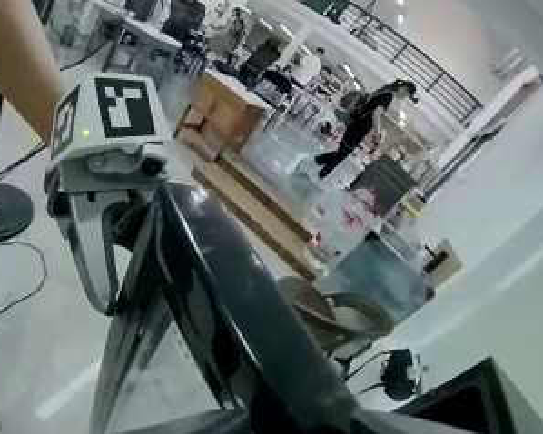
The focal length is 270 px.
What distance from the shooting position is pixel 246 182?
2649 mm

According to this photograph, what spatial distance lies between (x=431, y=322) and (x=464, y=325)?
189 millimetres

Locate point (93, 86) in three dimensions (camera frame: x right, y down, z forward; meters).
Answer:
(-0.136, -0.105, 0.193)

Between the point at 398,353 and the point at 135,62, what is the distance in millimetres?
4177

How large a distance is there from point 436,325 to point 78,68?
4.330 m

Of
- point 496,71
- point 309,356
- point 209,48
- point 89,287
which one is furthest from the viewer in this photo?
point 496,71

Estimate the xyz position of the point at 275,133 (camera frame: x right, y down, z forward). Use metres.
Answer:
(0.045, -1.273, 4.213)

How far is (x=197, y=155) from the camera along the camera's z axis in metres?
2.762

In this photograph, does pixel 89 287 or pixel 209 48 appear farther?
pixel 209 48

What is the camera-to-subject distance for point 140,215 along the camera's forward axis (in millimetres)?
241

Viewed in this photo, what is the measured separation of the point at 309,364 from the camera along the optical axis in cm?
10.1

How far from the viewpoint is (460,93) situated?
17.714 feet

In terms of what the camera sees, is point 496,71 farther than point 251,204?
Yes

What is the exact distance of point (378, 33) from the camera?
5931 millimetres

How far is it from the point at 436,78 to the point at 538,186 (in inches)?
228.54

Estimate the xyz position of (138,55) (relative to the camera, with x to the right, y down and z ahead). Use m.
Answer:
(-1.687, -2.104, 3.267)

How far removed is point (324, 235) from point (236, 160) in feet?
3.914

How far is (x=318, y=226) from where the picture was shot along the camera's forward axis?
2.320 m

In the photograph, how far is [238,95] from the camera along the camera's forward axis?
2.453 metres

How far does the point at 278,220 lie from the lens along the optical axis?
2524 millimetres

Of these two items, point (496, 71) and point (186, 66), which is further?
point (496, 71)

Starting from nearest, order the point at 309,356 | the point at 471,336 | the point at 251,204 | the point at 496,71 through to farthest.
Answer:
1. the point at 309,356
2. the point at 471,336
3. the point at 251,204
4. the point at 496,71

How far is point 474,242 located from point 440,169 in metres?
4.398
